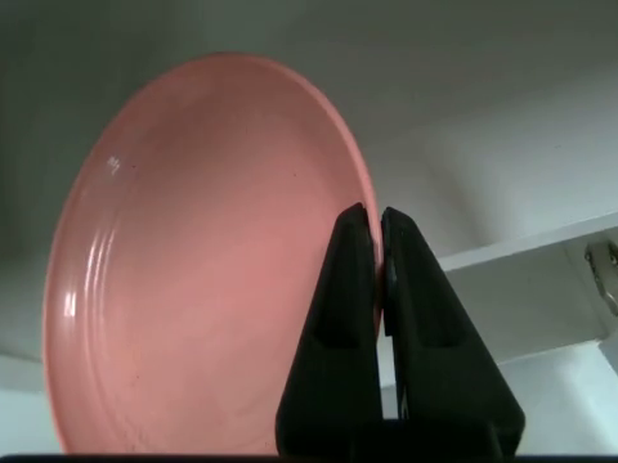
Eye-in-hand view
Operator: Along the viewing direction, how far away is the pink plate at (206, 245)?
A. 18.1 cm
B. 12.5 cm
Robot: A
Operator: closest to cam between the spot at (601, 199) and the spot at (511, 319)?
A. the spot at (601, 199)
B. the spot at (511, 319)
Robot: A
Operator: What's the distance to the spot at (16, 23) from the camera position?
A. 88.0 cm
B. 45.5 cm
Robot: B
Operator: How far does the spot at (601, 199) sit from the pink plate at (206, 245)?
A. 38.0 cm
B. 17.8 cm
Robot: B
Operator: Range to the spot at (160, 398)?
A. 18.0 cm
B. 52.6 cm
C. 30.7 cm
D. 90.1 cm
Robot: A
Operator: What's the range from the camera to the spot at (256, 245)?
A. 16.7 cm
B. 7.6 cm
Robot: A
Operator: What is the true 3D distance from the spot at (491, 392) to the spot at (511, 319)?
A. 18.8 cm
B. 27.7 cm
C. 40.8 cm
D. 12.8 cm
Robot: C
